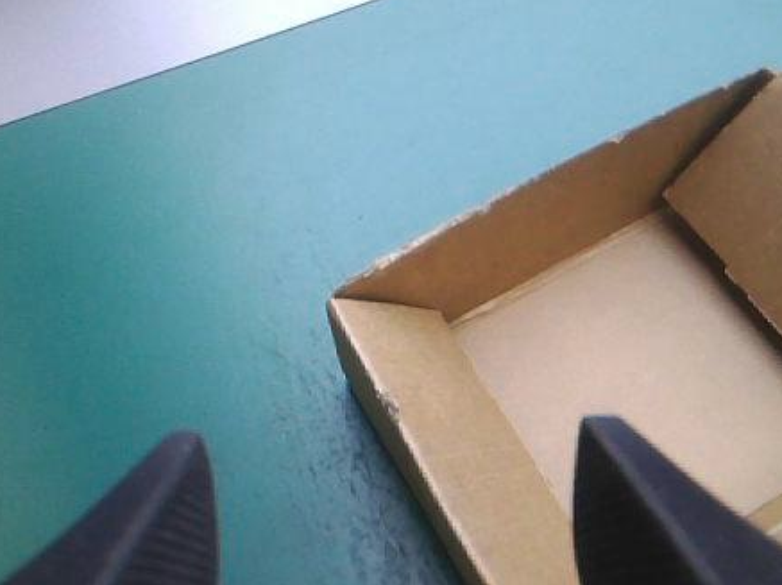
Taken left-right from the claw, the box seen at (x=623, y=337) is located 14.5cm right.
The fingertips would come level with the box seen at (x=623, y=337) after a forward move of 37.5cm.
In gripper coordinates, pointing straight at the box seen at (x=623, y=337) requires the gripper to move down.
